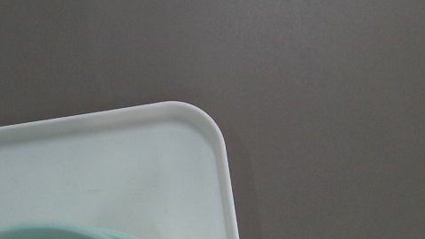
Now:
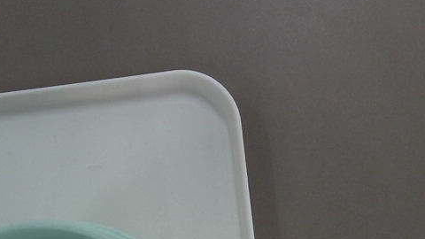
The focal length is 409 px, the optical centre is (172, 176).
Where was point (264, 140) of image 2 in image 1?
[246, 161]
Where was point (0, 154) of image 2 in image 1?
[4, 181]
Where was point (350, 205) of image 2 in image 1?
[323, 217]
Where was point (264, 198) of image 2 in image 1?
[248, 214]
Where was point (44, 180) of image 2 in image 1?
[47, 204]
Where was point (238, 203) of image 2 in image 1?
[225, 219]
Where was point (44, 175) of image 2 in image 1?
[47, 200]
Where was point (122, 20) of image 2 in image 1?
[114, 55]
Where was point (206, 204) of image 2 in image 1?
[197, 220]
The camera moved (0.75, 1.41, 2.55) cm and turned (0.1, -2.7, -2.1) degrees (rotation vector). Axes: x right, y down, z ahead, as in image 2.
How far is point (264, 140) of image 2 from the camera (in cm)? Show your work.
Match in image 1: (246, 161)
Lens distortion: small
Without the rotation = (246, 161) rotated by (-0.1, 2.7, 2.1) degrees = (267, 165)
Shift in y = 165 − 140 = 25 px
Pixels from centre = 165 − 176 = -11 px
Depth = (focal length × move down − pixels from centre × move ahead) ÷ shift = (409 × 1.41 − (-11) × 2.55) ÷ 25 = (576.69 − (-28.05)) ÷ 25 = 604.74 ÷ 25 = 24.2 cm
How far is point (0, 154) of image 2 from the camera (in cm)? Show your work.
Match in image 1: (4, 181)
Lens distortion: small
Without the rotation = (4, 181) rotated by (-0.1, 2.7, 2.1) degrees = (26, 176)
Shift in x = 26 − 0 = 26 px
Pixels from centre = 26 − 172 = -146 px
Depth = (focal length × move right − pixels from centre × move ahead) ÷ shift = (409 × 0.75 − (-146) × 2.55) ÷ 26 = (306.75 − (-372.3)) ÷ 26 = 679.05 ÷ 26 = 26.1 cm
